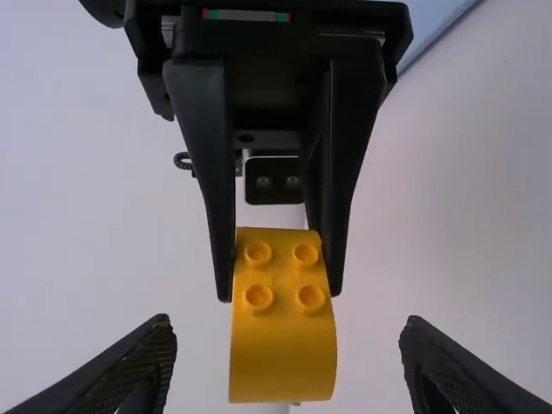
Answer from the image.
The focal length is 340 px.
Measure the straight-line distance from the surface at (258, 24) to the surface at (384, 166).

From the surface at (258, 24) to the surface at (384, 166) it is 34.4 cm.

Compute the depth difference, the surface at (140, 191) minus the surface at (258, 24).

How much farther the surface at (140, 191) is than the surface at (258, 24) from the camera: 41.5 cm.

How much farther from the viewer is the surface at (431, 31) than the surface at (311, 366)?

Along the viewing axis, the surface at (431, 31) lies beyond the surface at (311, 366) by 29.7 cm.

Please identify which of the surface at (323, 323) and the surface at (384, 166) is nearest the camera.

Depth-wise, of the surface at (323, 323) and the surface at (384, 166), the nearer is the surface at (323, 323).

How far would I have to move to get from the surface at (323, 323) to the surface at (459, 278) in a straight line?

From the surface at (323, 323) to the surface at (459, 278) it is 22.8 cm.

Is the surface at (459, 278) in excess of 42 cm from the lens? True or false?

false

